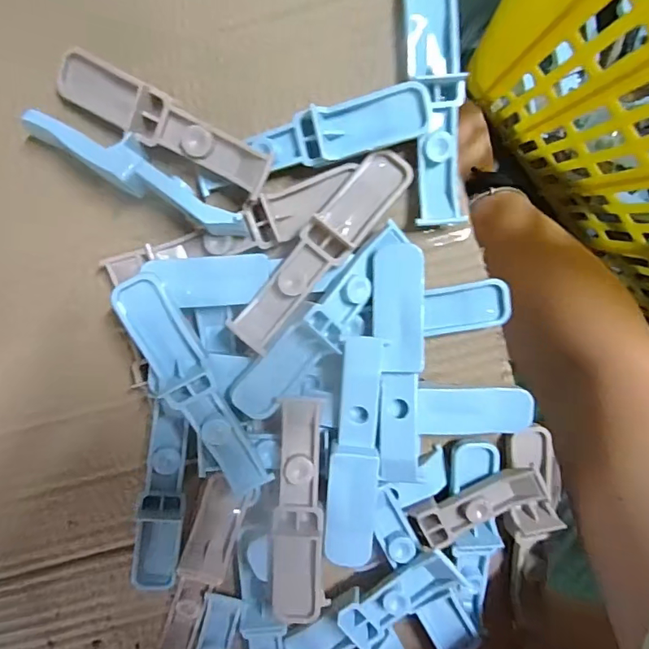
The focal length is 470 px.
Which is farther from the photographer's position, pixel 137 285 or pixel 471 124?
pixel 471 124

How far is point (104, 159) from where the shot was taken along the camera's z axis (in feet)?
0.609

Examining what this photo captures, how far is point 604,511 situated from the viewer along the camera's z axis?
0.665ft

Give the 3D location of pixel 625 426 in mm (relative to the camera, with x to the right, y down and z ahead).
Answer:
(135, 46, 212)

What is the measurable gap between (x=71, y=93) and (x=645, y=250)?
1.327 ft

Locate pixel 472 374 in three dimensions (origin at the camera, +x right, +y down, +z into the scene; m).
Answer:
(0.069, 0.023, 0.220)

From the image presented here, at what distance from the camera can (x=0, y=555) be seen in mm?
233

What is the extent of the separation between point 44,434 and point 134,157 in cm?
13.5

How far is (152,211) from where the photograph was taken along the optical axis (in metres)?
0.213

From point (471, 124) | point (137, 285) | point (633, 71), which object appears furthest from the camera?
point (471, 124)

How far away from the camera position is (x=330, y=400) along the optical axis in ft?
0.665

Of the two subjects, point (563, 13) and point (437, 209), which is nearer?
point (437, 209)

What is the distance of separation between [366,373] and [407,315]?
29 mm

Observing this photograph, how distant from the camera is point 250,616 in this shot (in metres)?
0.225

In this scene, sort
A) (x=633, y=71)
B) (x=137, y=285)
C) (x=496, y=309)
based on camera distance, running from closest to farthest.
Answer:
(x=137, y=285) < (x=496, y=309) < (x=633, y=71)

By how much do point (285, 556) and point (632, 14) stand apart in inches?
12.60

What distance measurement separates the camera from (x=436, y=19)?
0.193 metres

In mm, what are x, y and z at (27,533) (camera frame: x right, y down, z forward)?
(-145, 102, 231)

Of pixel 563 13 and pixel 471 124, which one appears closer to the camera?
pixel 563 13

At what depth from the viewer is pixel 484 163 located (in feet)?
1.398

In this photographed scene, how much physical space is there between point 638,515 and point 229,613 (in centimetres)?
18.5

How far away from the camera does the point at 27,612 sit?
23.8 cm

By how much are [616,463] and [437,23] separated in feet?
0.663
